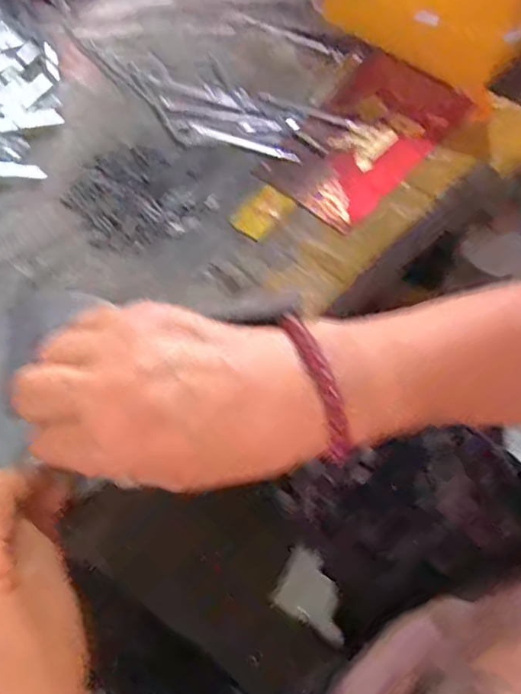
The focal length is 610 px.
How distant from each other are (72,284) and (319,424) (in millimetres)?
199

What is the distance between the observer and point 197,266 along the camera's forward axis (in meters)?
0.402

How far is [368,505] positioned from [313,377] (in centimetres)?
25.0

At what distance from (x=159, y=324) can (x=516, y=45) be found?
35.9 cm

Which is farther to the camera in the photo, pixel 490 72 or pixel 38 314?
pixel 490 72

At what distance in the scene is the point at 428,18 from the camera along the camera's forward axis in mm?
462

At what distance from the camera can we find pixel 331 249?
16.34 inches

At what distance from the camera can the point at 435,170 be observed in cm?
45.1

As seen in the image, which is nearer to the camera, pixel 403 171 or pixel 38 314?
pixel 38 314

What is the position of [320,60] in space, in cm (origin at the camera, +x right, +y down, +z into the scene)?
(4.9, -23.7, 49.8)

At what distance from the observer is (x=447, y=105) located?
1.563ft

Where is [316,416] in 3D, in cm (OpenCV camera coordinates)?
(2.2, 2.8, 26.4)

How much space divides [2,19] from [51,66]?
62 millimetres

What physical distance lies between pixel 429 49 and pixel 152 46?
8.69 inches

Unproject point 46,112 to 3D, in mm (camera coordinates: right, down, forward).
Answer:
(-165, -181, 441)

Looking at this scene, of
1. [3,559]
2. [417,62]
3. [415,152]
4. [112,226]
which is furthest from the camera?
[417,62]

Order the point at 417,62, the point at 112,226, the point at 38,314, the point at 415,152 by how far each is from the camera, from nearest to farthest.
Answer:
the point at 38,314 → the point at 112,226 → the point at 415,152 → the point at 417,62

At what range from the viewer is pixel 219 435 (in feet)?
0.843

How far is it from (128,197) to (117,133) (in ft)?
0.225

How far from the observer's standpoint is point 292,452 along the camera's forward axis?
266 mm

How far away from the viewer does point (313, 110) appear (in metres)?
0.466

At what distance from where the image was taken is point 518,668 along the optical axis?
0.308 metres

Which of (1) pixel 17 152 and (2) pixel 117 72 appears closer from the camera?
(1) pixel 17 152
